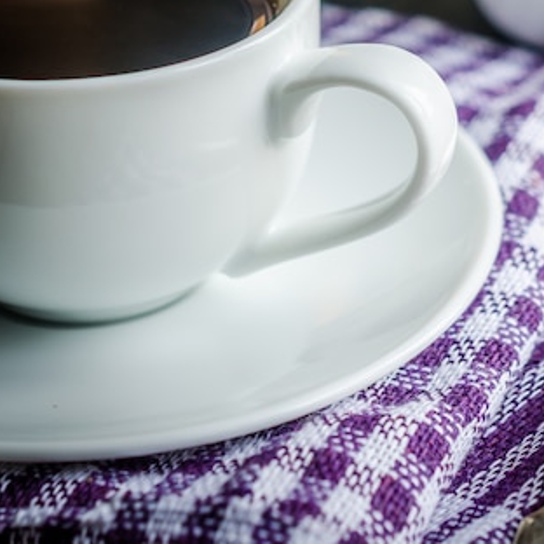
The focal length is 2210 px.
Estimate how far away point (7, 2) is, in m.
0.39
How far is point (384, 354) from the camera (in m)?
0.36
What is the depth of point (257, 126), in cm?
36.7
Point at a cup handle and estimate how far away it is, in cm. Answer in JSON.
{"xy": [300, 117], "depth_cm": 37.1}
